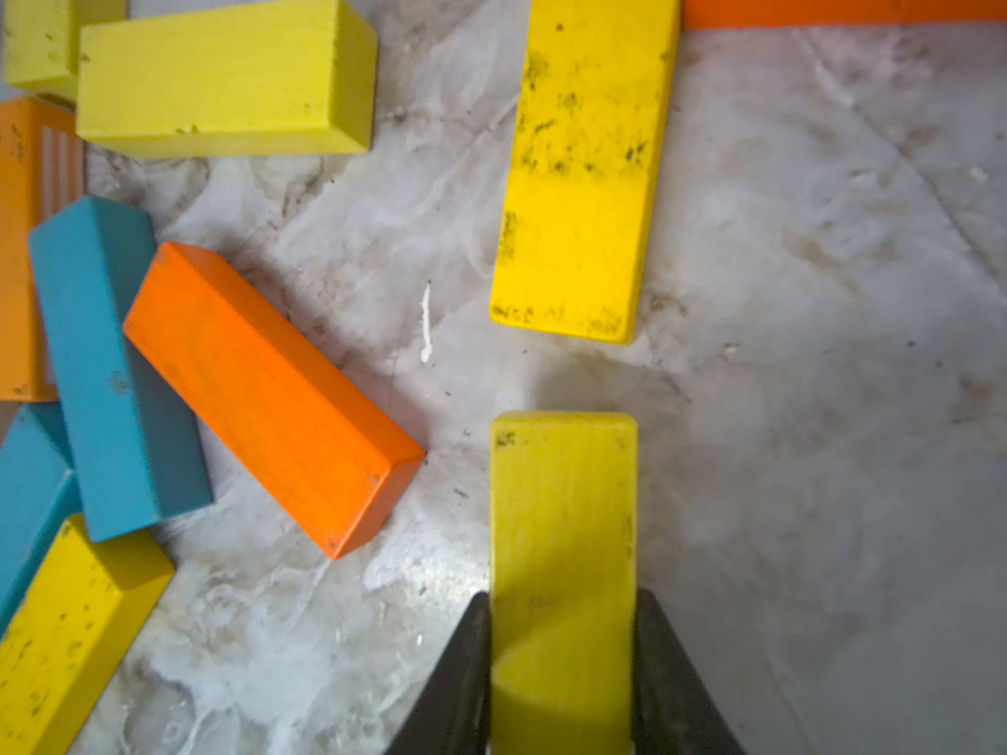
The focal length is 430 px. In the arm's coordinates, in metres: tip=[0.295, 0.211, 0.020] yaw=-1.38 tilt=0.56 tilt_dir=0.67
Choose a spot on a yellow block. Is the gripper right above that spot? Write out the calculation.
Yellow block: at (561, 496)
Going straight down, the gripper lands at: (567, 616)
Gap right in the picture ≈ 0.003 m
Gap up in the picture ≈ 0.028 m
Picture right, in the arm's axes = (cos(yaw), sin(yaw)) = (cos(-1.38), sin(-1.38)) = (0.190, -0.982)
Picture up, in the arm's axes = (-sin(yaw), cos(yaw)) = (0.982, 0.190)
Move = gap right × picture right + gap up × picture up = 0.003 × (0.190, -0.982) + 0.028 × (0.982, 0.190) = (0.028, 0.002) m
New position = tip + move = (0.295, 0.211) + (0.028, 0.002) = (0.323, 0.213) m
Distance to move = √(0.028² + 0.002²) = 0.028 m
Lined up (within 0.02 m)? 0.028 ≥ 0.02, so no
